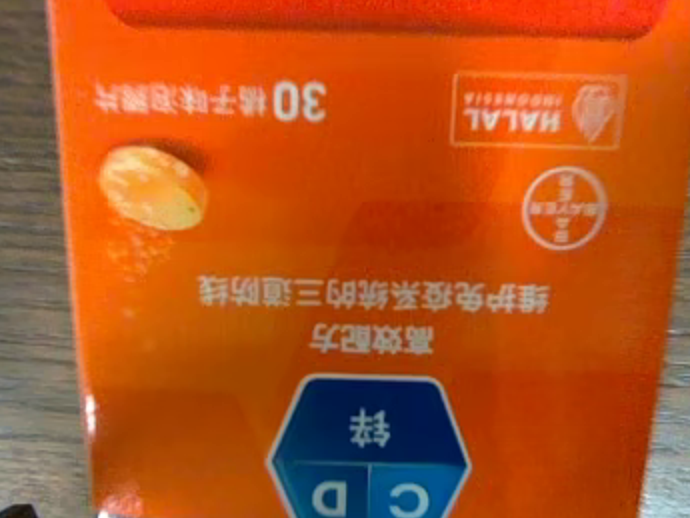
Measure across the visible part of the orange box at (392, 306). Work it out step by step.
Actual span ≈ 6.5 cm
Edge pixels: (75, 306), (669, 306)
Span in pixels = 669 - 75 = 594 px
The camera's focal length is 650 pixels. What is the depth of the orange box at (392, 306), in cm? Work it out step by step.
Depth = focal length × actual span / span in pixels = 650 × 6.5 / 594 = 7.1 cm
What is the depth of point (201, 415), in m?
0.07
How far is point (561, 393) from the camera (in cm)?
7.2
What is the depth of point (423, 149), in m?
0.07
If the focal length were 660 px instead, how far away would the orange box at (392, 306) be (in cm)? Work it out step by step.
Depth = focal length × actual span / span in pixels = 660 × 6.5 / 594 = 7.2 cm
